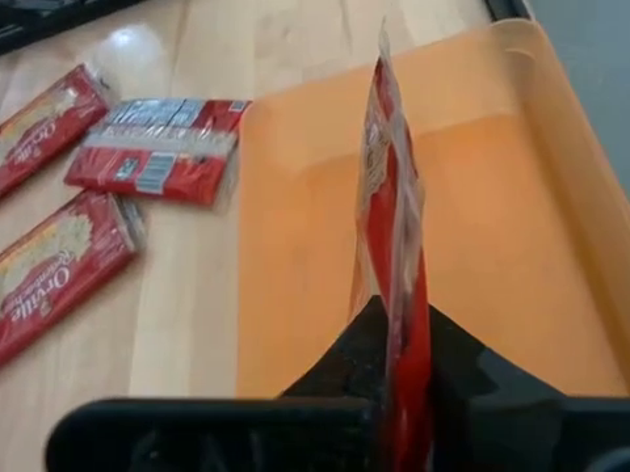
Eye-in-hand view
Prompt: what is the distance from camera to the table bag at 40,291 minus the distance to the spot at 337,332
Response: 9.0 centimeters farther.

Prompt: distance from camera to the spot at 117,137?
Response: Approximately 39.5 centimeters.

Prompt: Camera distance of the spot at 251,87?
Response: 39.3 centimeters, roughly.

